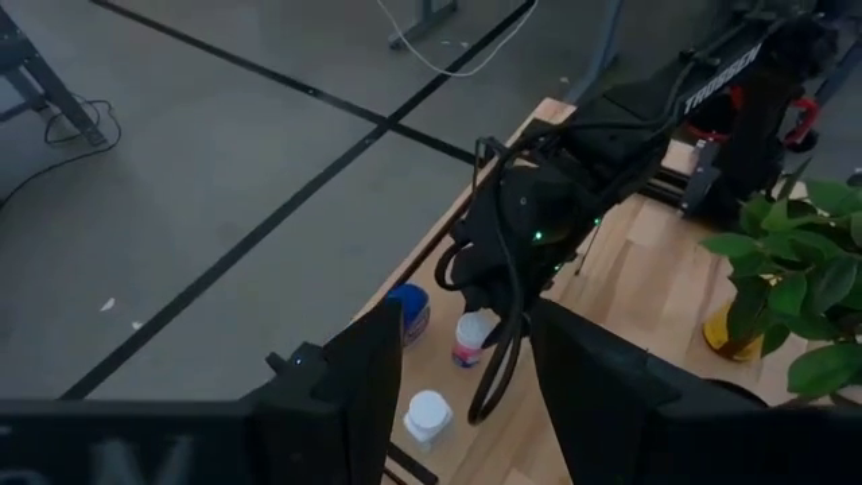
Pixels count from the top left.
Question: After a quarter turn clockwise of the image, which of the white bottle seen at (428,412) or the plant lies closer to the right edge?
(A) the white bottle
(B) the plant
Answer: B

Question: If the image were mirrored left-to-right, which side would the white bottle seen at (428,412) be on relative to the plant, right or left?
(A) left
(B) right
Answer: B

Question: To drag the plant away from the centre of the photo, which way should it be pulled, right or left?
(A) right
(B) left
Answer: A

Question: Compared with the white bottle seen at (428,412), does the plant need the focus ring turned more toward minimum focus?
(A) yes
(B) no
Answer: A

